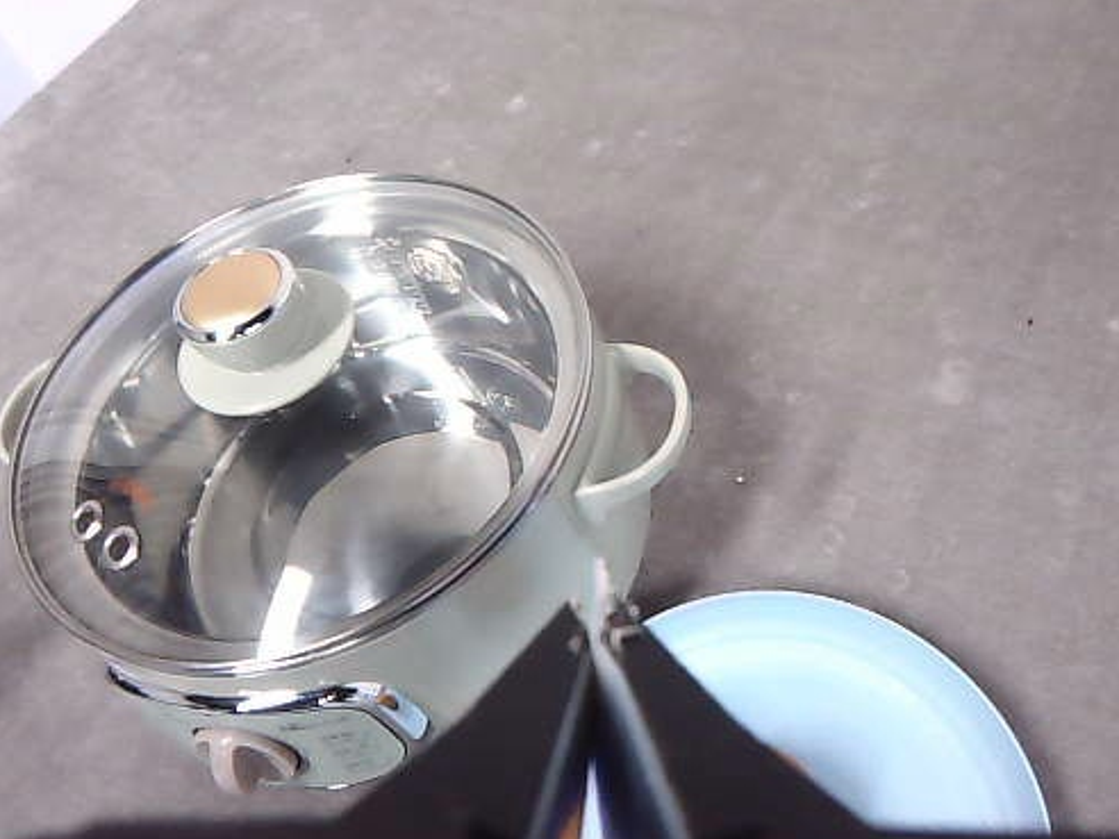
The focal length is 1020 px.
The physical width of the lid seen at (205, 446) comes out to 9.1 inches.
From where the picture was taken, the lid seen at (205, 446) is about 19.1 inches away.
